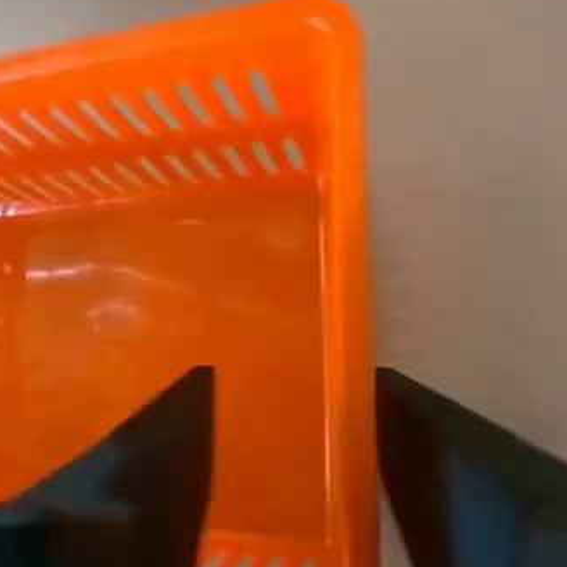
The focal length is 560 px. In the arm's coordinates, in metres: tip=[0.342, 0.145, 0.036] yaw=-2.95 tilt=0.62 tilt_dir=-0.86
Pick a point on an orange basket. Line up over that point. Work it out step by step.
Orange basket: pixel (18, 232)
Spot straight below the gripper: (333, 392)
Gap right in the image ≈ -0.104 m
Gap up in the image ≈ 0.053 m
Image right, in the arm's axes = (cos(yaw), sin(yaw)) = (cos(-2.95), sin(-2.95)) = (-0.982, -0.190)
Image up, in the arm's axes = (-sin(yaw), cos(yaw)) = (0.190, -0.982)
Move = gap right · image right + gap up · image up = -0.104 · (-0.982, -0.190) + 0.053 · (0.190, -0.982) = (0.112, -0.032) m
Target = tip + move = (0.342, 0.145) + (0.112, -0.032) = (0.454, 0.113) m
Length of the move = √(0.112² + (-0.032)²) = 0.116 m
Lined up before moving (within 0.02 m)? 0.116 ≥ 0.02, so no
